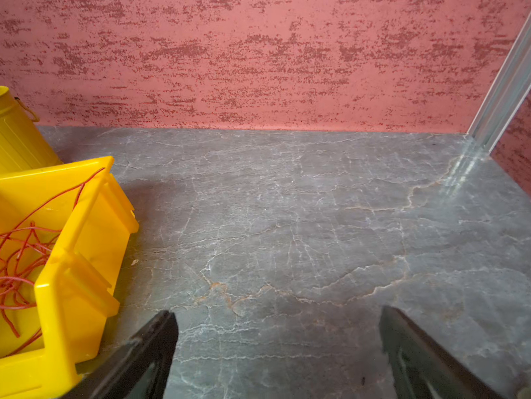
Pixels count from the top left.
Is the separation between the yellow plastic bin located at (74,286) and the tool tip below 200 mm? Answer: yes
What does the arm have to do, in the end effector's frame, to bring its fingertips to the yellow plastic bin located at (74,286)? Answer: 138 mm left, 32 mm down and 47 mm forward
